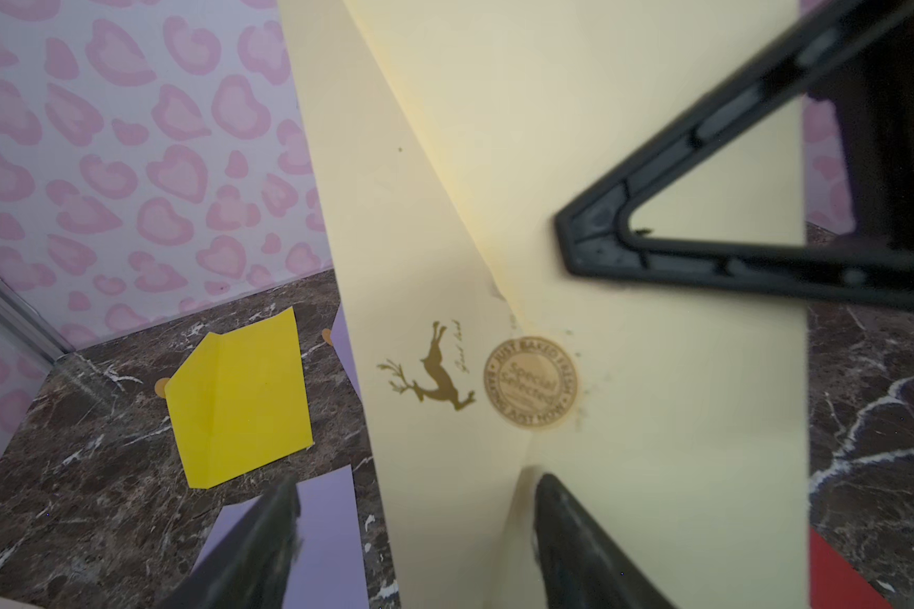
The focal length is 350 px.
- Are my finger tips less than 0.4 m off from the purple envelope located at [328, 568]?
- Yes.
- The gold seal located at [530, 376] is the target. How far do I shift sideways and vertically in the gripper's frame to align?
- 3.0 cm to the right / 3.0 cm up.
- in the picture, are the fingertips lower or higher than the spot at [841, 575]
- Higher.
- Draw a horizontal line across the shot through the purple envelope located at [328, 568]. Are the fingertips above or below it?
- Above.
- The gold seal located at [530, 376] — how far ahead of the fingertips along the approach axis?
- 0.9 cm.
